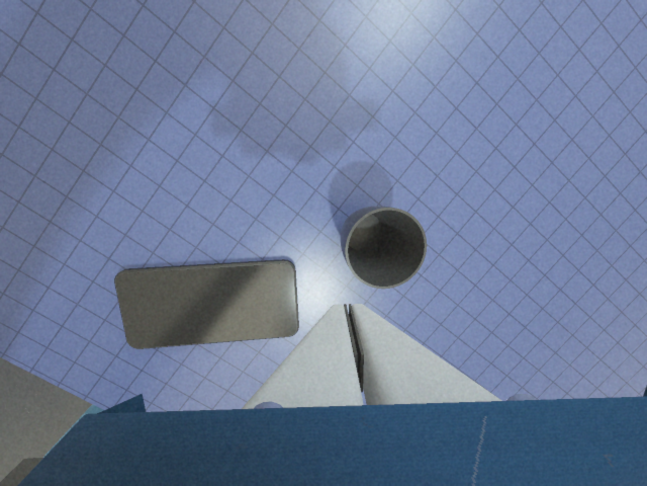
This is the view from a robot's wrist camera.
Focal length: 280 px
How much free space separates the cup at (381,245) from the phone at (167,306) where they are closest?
about 5cm

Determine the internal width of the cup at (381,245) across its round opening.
about 5cm

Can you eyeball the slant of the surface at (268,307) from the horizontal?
about 0 degrees

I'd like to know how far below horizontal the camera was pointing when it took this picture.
about 77 degrees

